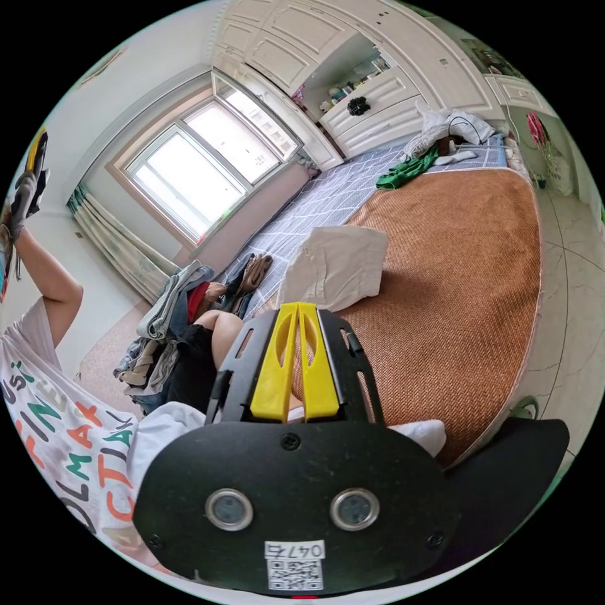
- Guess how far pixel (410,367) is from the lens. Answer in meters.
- It's roughly 0.31 meters from the lens.
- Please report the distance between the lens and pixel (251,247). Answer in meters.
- Pixel (251,247) sits about 2.31 meters away.
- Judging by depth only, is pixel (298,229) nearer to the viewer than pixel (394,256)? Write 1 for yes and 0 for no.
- 0
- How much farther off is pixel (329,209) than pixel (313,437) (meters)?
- By about 1.21 meters.
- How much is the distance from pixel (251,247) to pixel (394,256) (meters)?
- Just about 2.18 meters.
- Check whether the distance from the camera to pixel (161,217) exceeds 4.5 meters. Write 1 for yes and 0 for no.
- 0
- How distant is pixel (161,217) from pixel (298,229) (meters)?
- 2.35 meters or so.
